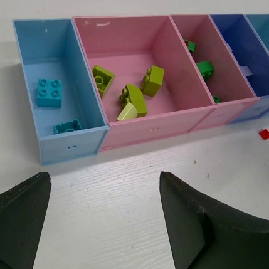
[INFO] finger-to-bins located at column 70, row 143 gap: 12.2 centimeters
